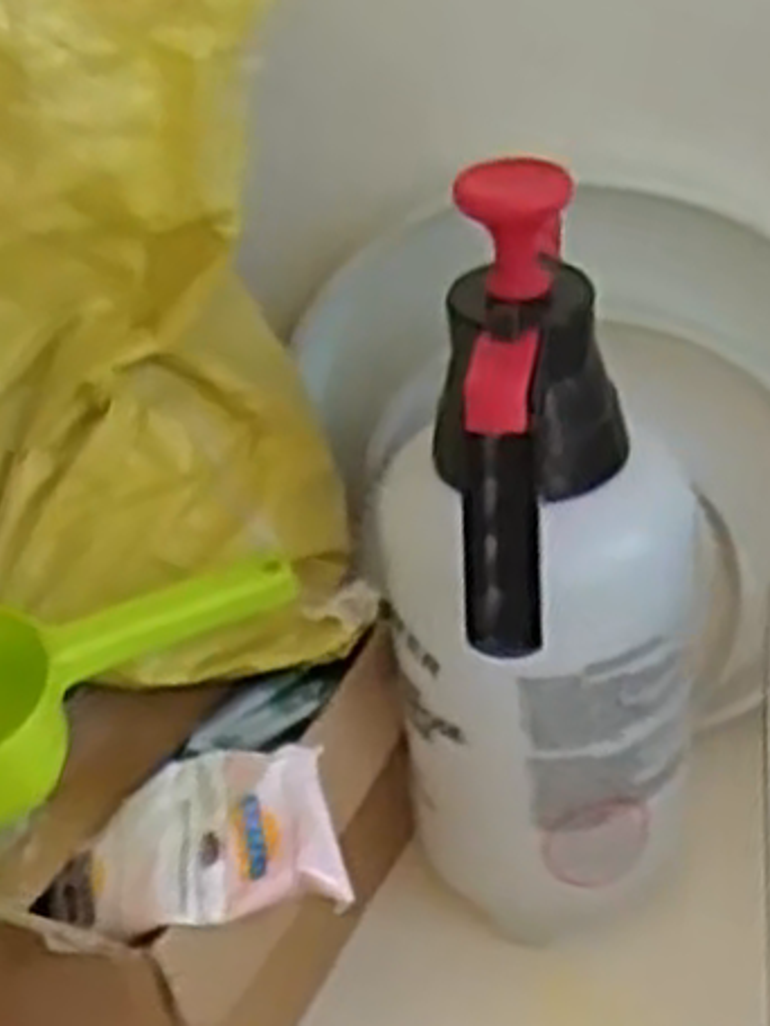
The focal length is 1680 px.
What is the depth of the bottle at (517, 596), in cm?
64.7
